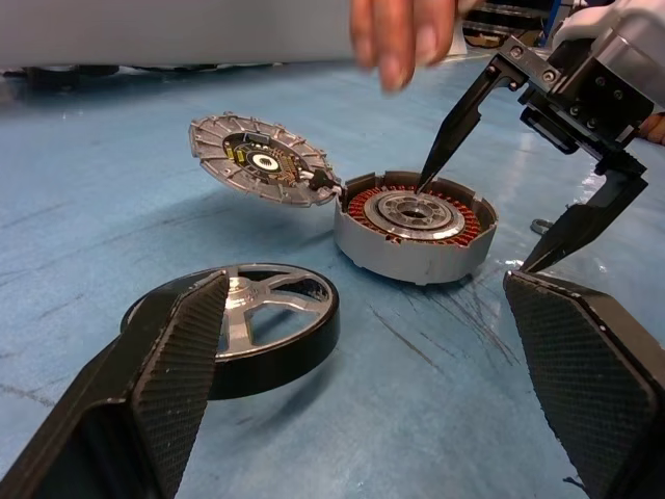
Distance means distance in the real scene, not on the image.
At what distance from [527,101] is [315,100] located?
392mm

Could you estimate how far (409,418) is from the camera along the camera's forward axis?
0.517 feet

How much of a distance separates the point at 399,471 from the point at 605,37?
19.9 centimetres

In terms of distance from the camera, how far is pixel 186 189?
0.986 ft

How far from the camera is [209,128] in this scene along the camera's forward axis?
0.22 metres

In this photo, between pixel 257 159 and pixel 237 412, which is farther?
pixel 257 159

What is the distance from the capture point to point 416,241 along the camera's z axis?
0.21 m

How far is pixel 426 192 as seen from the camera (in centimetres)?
26.0

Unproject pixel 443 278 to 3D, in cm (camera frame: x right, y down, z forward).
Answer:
(5.8, 1.4, 21.4)

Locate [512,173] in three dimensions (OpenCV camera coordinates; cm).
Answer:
(17.6, -7.7, 39.6)

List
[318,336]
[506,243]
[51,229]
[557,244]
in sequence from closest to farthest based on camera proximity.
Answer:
[318,336]
[557,244]
[51,229]
[506,243]

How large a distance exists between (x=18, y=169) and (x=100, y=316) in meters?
0.20

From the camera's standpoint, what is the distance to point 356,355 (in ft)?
0.60

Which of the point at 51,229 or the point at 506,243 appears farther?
the point at 506,243

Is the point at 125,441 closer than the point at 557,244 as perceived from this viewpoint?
Yes

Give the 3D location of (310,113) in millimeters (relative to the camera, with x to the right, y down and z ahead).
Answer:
(-27, -171, 506)

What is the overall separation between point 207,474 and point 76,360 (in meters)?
0.08

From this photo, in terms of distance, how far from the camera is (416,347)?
0.621ft

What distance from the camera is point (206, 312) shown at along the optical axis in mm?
89

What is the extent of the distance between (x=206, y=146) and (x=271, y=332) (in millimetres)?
105

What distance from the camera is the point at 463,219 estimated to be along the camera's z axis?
0.24 meters

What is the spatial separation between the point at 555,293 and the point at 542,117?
168mm

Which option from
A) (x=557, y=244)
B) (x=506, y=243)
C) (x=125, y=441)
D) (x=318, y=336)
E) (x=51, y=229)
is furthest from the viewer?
(x=506, y=243)
